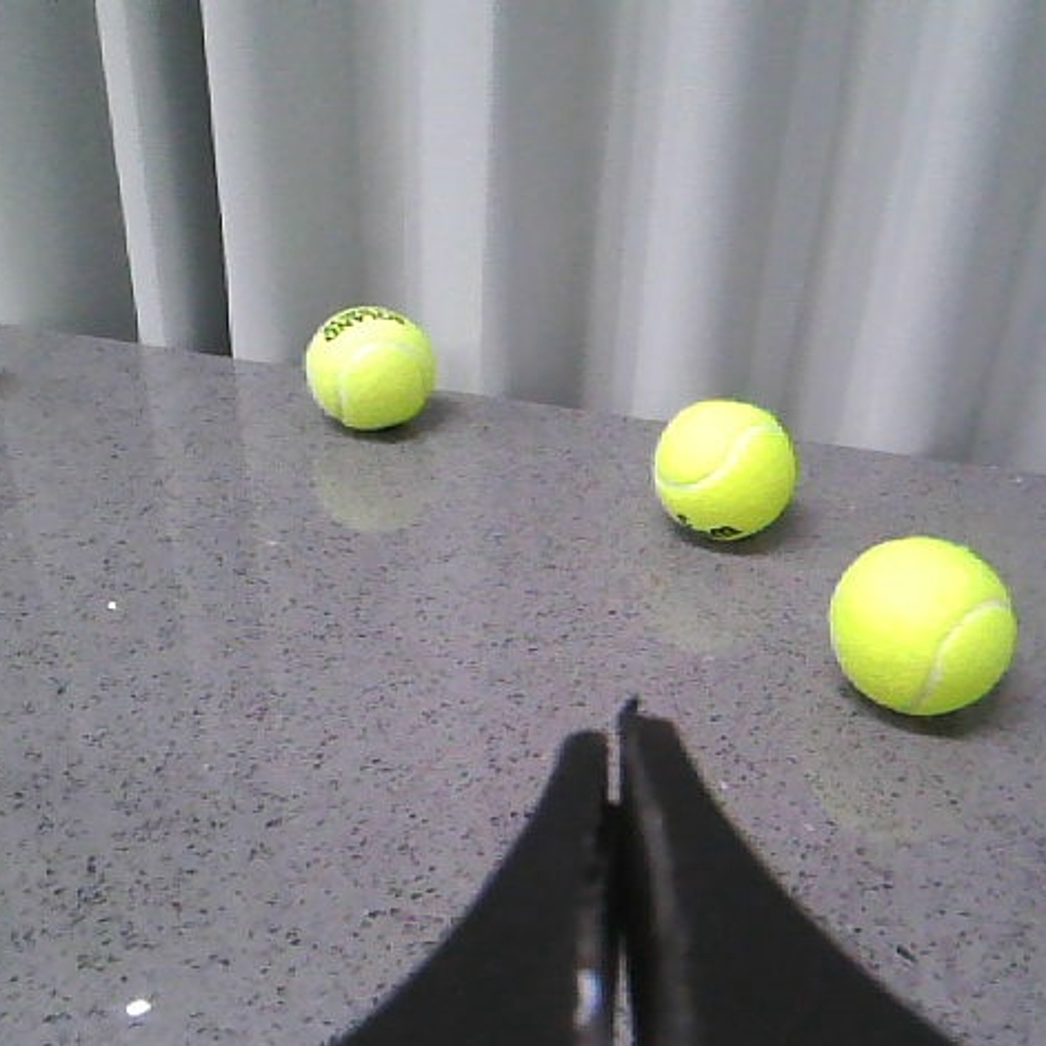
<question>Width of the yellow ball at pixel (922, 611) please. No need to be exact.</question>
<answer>~7cm</answer>
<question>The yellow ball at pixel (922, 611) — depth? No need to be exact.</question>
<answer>~39cm</answer>
